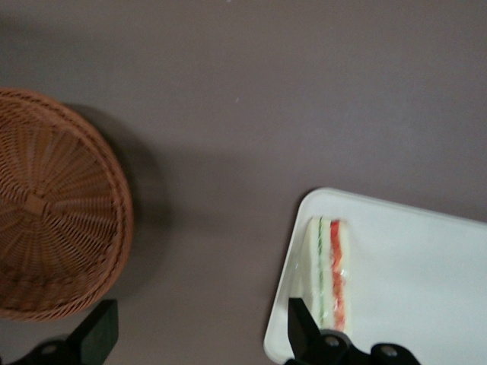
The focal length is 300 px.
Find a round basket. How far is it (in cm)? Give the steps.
Pixel: (66, 214)
Opposite edges: (66, 107), (66, 315)
Apparent size = 315 - 107 = 208 px
True size: about 26.2 cm
Distance = focal length * true size / apparent size = 300 * 26.2 / 208 = 37.8 cm
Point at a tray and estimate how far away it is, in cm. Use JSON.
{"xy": [418, 298], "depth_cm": 41.2}
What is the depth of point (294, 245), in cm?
40.5
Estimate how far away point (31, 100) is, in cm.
33.4
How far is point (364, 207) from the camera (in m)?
0.395
